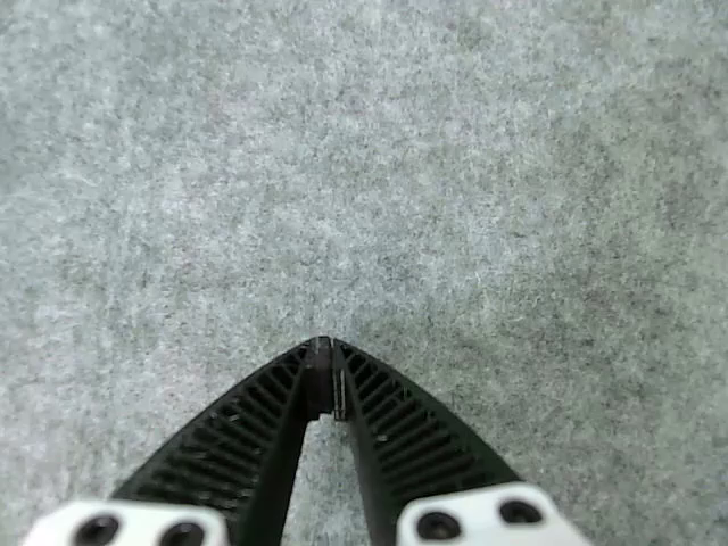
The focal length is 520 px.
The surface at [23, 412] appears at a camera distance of 5.6 inches.
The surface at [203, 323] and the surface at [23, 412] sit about 2.2 inches from each other.
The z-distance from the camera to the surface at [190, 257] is 5.6 inches.
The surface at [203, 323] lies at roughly 5.5 inches from the camera.
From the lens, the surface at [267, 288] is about 5.5 inches away.
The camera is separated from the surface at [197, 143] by 5.7 inches.
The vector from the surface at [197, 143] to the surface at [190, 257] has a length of 1.3 inches.
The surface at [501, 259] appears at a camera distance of 5.3 inches.
